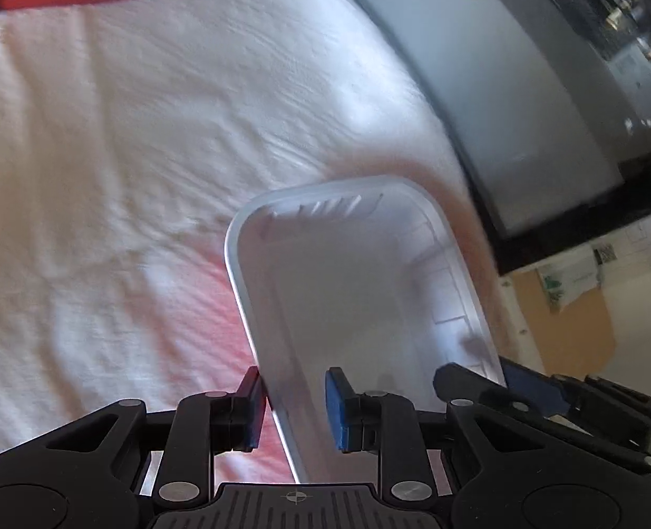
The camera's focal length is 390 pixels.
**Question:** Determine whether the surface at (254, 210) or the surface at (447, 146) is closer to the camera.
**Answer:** surface at (254, 210)

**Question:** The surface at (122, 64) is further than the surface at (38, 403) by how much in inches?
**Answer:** 2.3

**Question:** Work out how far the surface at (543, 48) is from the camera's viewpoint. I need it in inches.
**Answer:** 6.5

